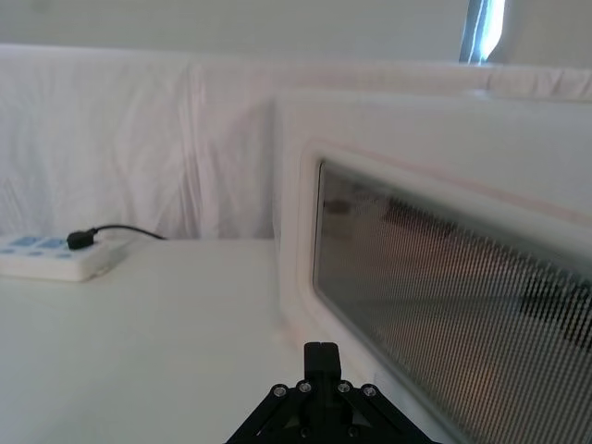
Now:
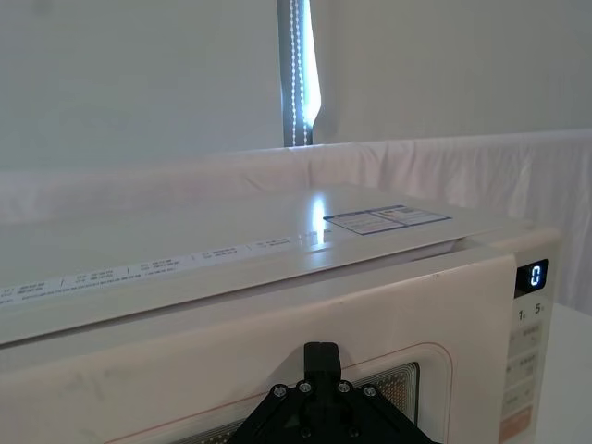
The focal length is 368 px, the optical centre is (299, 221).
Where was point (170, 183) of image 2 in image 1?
[383, 77]
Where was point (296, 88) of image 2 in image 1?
[480, 20]
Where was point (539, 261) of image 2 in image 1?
out of view
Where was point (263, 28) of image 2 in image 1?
out of view
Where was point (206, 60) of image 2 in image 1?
out of view
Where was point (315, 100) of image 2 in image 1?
[496, 32]
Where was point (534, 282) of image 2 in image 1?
out of view
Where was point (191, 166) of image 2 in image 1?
[399, 66]
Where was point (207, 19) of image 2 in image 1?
out of view
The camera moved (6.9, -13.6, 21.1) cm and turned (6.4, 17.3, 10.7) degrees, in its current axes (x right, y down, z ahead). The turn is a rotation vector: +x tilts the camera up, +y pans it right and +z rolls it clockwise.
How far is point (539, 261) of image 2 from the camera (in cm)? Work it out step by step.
In image 1: out of view, so can't triangulate
Depth ≈ 26.4 cm
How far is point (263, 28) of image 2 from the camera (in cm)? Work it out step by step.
In image 1: out of view, so can't triangulate
Depth ≈ 72.3 cm
